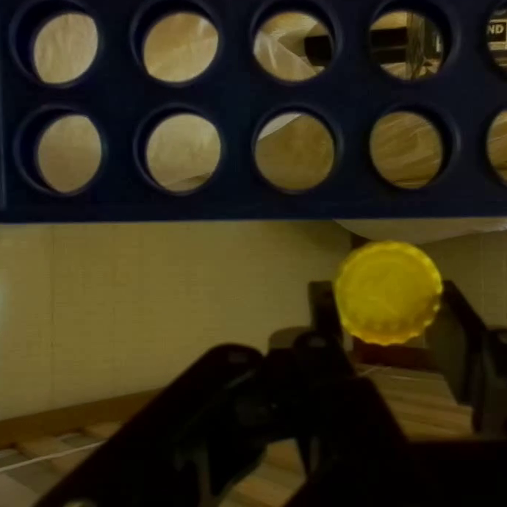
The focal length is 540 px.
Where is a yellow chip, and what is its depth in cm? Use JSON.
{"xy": [388, 285], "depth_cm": 16.1}
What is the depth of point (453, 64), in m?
0.157
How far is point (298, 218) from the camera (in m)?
0.157
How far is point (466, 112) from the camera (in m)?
0.157
